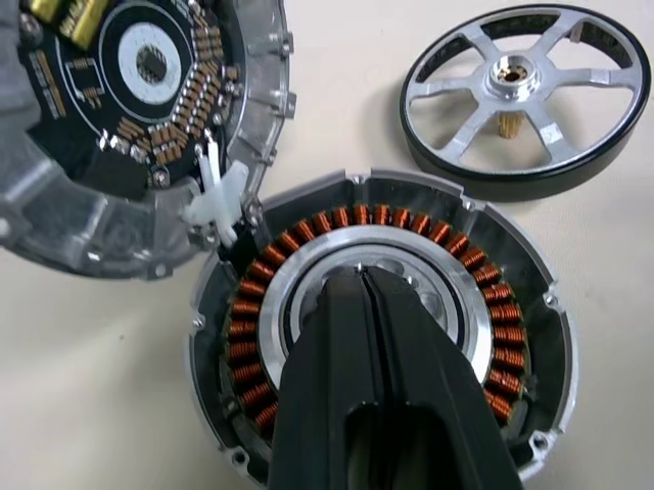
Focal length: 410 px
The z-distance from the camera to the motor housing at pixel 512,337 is 9.9 cm.
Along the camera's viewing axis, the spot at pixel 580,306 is 12.7 cm out.
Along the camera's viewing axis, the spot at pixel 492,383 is 9.5 cm out.
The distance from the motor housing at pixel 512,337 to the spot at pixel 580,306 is 4.5 cm.
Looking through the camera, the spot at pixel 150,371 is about 12.5 cm away.
